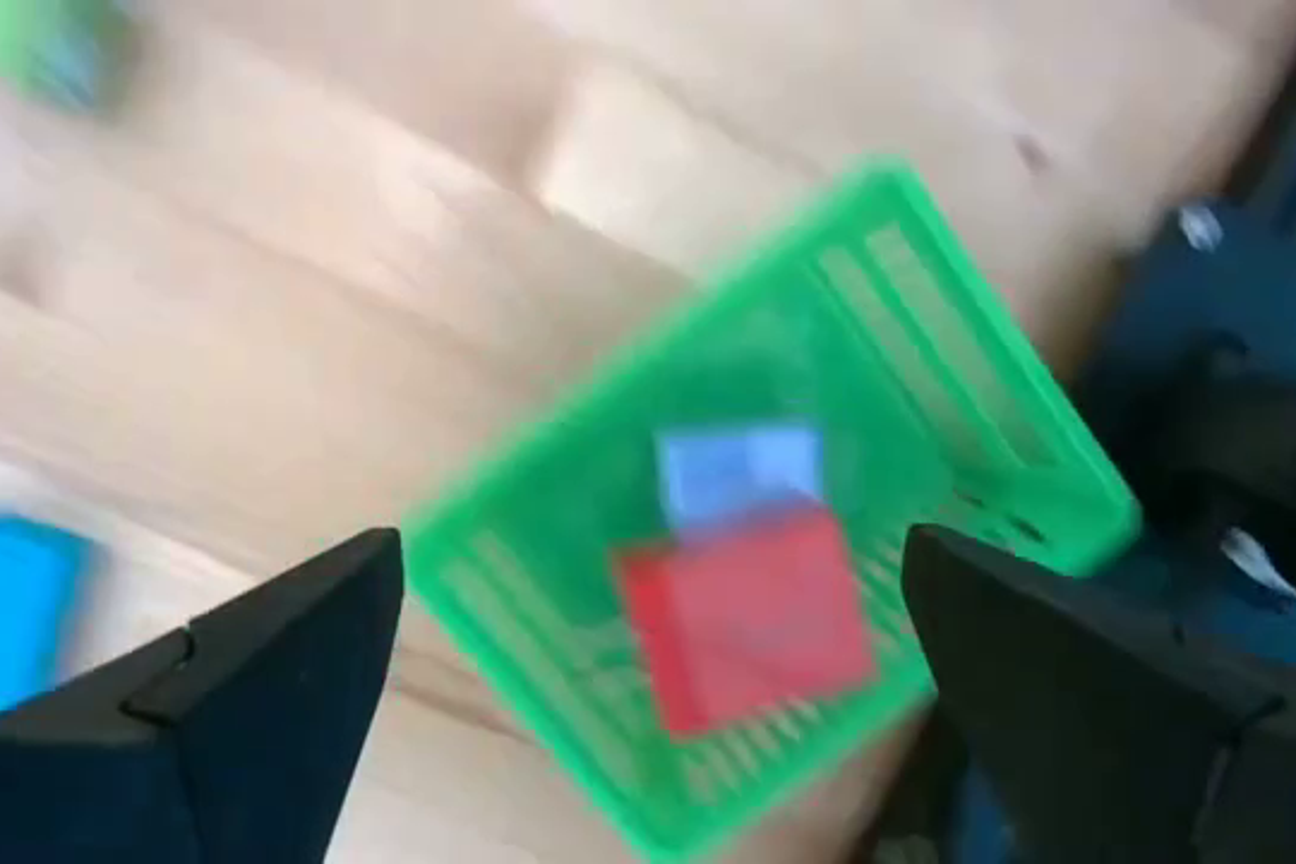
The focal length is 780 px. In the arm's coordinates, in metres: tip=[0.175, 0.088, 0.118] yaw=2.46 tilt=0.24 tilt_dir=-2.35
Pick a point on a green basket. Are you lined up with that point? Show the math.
Green basket: at (954, 361)
Where the gripper would land: (615, 440)
Error right in the picture ≈ 0.091 m
Error up in the picture ≈ 0.026 m
Picture right, in the arm's axes = (cos(yaw), sin(yaw)) = (cos(2.46), sin(2.46)) = (-0.777, 0.630)
Picture up, in the arm's axes = (-sin(yaw), cos(yaw)) = (-0.630, -0.777)
Move = error right · picture right + error up · picture up = 0.091 · (-0.777, 0.630) + 0.026 · (-0.630, -0.777) = (-0.087, 0.037) m
New position = tip + move = (0.175, 0.088) + (-0.087, 0.037) = (0.088, 0.125) m
Distance to move = √((-0.087)² + 0.037²) = 0.095 m
Lined up (within 0.02 m)? 0.095 ≥ 0.02, so no
